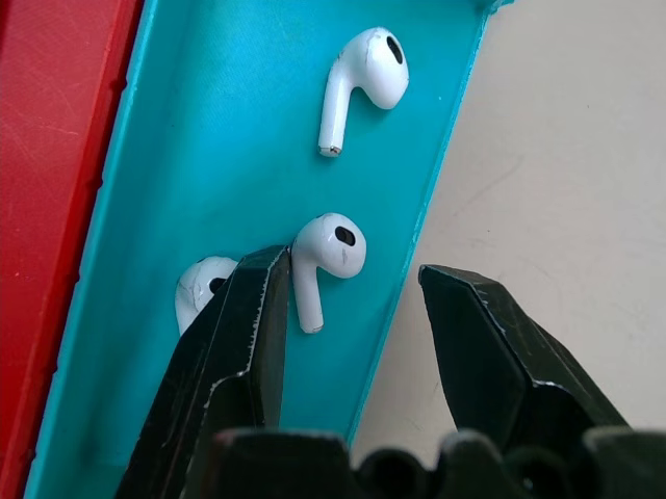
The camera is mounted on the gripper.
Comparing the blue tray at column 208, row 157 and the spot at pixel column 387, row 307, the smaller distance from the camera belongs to the blue tray at column 208, row 157.
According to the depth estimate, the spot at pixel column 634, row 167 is 12.5 centimeters from the camera.
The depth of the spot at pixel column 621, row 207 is 12.4 centimeters.
